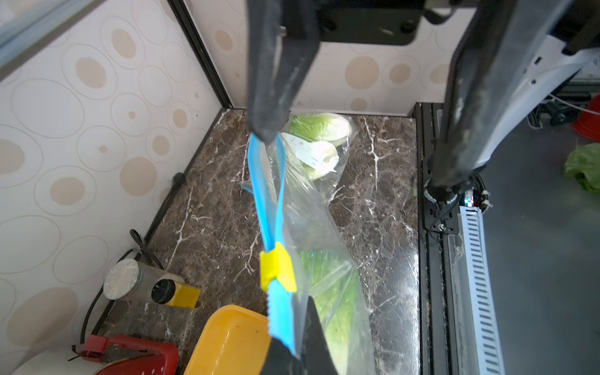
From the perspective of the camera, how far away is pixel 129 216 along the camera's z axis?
1.945 feet

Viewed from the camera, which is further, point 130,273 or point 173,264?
point 173,264

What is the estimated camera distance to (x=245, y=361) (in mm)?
425

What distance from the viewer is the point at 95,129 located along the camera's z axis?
495mm

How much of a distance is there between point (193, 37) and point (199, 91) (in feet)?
0.512

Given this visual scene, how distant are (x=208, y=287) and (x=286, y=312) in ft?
1.741

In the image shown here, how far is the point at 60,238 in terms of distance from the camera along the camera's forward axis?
0.459 metres

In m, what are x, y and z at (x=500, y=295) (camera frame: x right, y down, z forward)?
(0.396, 0.198, 0.408)

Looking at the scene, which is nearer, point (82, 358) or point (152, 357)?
point (82, 358)

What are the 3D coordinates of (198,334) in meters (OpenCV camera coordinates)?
(-0.220, 0.308, 0.467)

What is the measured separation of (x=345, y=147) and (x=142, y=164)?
58.4 cm

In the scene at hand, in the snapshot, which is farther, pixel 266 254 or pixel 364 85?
pixel 364 85

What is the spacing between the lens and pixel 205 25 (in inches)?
26.23

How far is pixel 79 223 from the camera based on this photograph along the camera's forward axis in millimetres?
487

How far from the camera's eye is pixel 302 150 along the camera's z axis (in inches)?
21.58

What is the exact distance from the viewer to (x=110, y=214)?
548mm

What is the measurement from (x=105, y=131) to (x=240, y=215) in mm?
379

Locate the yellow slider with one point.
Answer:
[277,271]
